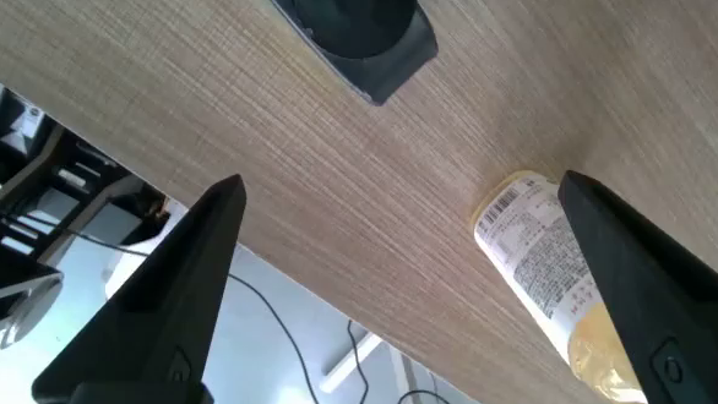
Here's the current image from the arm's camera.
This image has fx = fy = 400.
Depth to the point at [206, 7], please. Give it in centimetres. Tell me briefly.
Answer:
The camera is separated from the point at [206, 7] by 20.7 centimetres.
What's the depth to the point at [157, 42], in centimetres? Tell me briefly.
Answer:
Looking through the camera, the point at [157, 42] is about 21.0 centimetres away.
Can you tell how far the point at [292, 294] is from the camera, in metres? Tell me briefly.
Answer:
The depth of the point at [292, 294] is 1.121 metres.
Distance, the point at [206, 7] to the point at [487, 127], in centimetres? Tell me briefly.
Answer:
As the crow flies, the point at [206, 7] to the point at [487, 127] is 16.7 centimetres.
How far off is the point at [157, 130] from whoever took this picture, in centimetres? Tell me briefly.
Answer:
From the lens, the point at [157, 130] is about 22.5 centimetres away.
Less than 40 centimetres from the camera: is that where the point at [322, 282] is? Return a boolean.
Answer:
true
